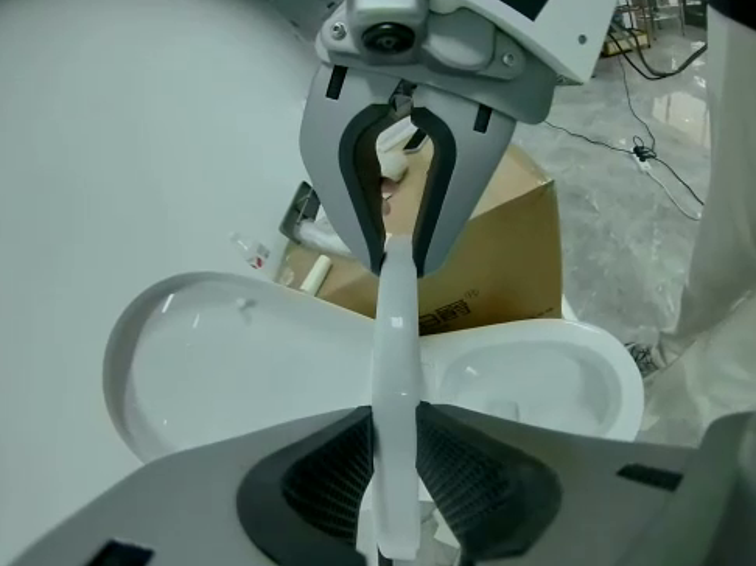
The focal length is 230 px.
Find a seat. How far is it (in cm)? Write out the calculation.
Location: (395, 347)
Edge pixels: (372, 398), (419, 398)
Size in pixels = 419 − 372 = 47 px
True size ≈ 2.3 cm
Depth = focal length × true size ÷ size in pixels = 230 × 2.3 ÷ 47 = 11.3 cm
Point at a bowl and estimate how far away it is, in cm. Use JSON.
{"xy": [543, 380], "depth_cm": 50.4}
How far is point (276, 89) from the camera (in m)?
1.11
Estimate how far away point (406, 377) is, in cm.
11.3
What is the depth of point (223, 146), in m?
0.69
